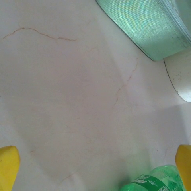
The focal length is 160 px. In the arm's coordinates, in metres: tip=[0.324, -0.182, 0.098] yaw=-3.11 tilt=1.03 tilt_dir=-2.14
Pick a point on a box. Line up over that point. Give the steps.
Box: pixel (153, 28)
Going straight down, the gripper lands at: (40, 152)
Offset right in the image: about 0.161 m
Offset up in the image: about 0.206 m
Image right, in the arm's axes = (cos(yaw), sin(yaw)) = (cos(-3.11), sin(-3.11)) = (-1.000, -0.032)
Image up, in the arm's axes = (-sin(yaw), cos(yaw)) = (0.032, -1.000)
Move = offset right * image right + offset up * image up = 0.161 * (-1.000, -0.032) + 0.206 * (0.032, -1.000) = (-0.154, -0.211) m
New position = tip + move = (0.324, -0.182) + (-0.154, -0.211) = (0.170, -0.393) m
Length of the move = sqrt((-0.154)^2 + (-0.211)^2) = 0.261 m
Already lined up (within 0.02 m)? 0.261 >= 0.02, so no
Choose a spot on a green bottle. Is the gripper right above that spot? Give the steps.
Green bottle: pixel (153, 181)
Going straight down, the gripper lands at: (40, 152)
Offset right in the image: about 0.129 m
Offset up in the image: about -0.035 m
Image right, in the arm's axes = (cos(yaw), sin(yaw)) = (cos(-3.11), sin(-3.11)) = (-1.000, -0.032)
Image up, in the arm's axes = (-sin(yaw), cos(yaw)) = (0.032, -1.000)
Move = offset right * image right + offset up * image up = 0.129 * (-1.000, -0.032) + (-0.035) * (0.032, -1.000) = (-0.130, 0.031) m
New position = tip + move = (0.324, -0.182) + (-0.130, 0.031) = (0.194, -0.151) m
Length of the move = sqrt((-0.130)^2 + 0.031^2) = 0.134 m
Lined up (within 0.02 m)? 0.134 >= 0.02, so no
